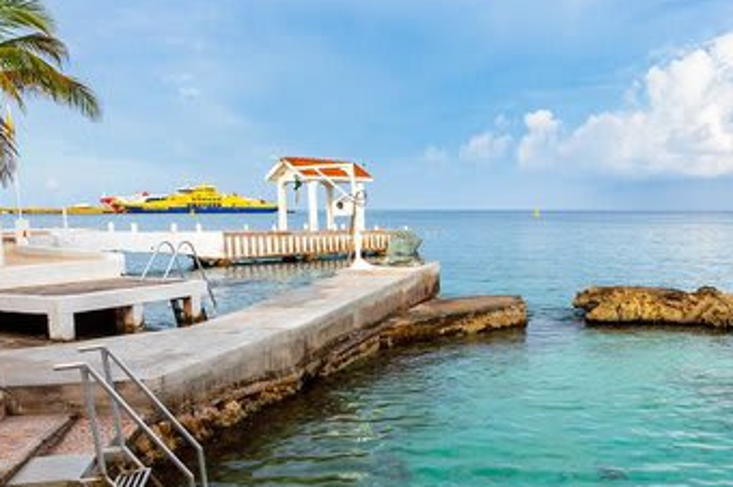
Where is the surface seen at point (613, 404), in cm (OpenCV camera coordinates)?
(501, 326, 1237)

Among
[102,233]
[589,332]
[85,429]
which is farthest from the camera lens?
[102,233]

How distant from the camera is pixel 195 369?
36.5ft

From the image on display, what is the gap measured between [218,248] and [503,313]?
66.0 feet

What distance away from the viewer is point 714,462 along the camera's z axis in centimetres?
895

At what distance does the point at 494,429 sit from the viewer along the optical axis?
36.7 feet

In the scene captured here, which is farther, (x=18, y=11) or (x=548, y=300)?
(x=548, y=300)

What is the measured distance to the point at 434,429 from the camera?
37.2 feet

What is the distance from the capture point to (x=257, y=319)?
598 inches

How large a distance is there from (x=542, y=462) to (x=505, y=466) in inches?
24.0

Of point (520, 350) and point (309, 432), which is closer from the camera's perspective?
point (309, 432)

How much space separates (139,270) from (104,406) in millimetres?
28874

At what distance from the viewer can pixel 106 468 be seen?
7468 mm

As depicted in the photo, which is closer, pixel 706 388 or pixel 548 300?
pixel 706 388

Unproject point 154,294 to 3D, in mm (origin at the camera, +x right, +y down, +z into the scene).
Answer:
(-4435, 1234, 15689)

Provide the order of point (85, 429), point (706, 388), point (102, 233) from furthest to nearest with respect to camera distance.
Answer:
point (102, 233), point (706, 388), point (85, 429)

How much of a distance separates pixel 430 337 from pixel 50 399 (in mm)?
11769

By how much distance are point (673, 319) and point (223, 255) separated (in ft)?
80.2

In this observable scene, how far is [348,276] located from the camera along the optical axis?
2288 centimetres

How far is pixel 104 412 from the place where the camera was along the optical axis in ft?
32.0

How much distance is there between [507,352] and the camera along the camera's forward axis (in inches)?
707

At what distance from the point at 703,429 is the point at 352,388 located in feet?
23.9

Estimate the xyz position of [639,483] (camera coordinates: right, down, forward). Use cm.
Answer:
(382, 338, 834)
